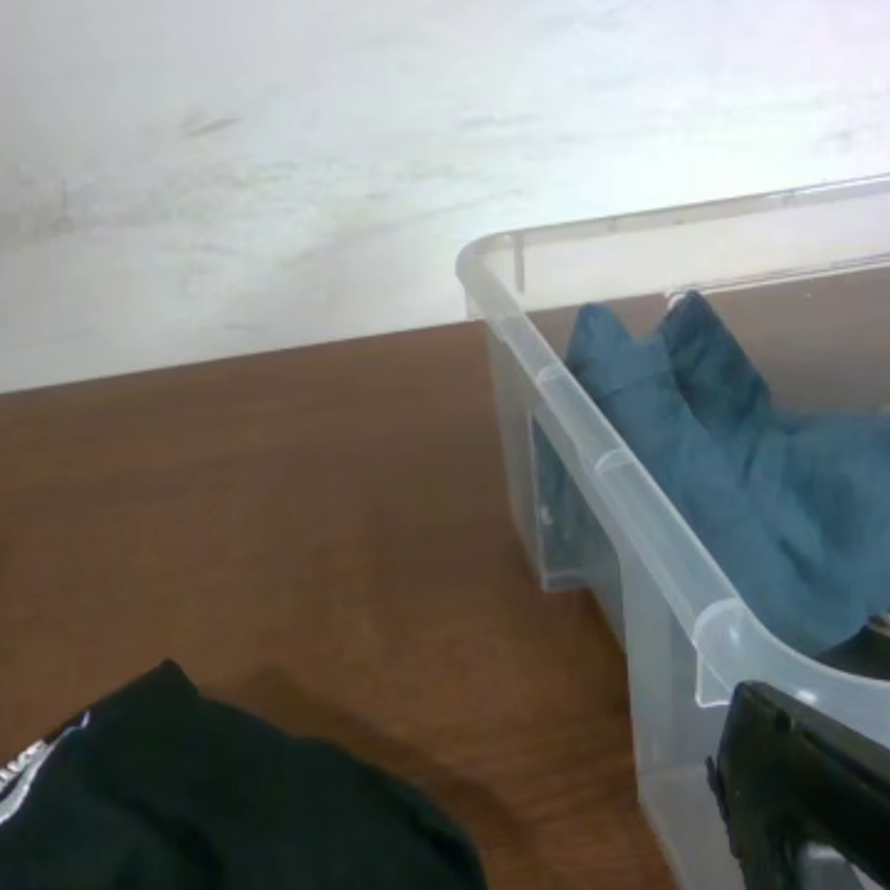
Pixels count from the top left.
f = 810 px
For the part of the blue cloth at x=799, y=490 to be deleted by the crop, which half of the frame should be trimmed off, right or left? right
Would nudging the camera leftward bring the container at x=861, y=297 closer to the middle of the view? no
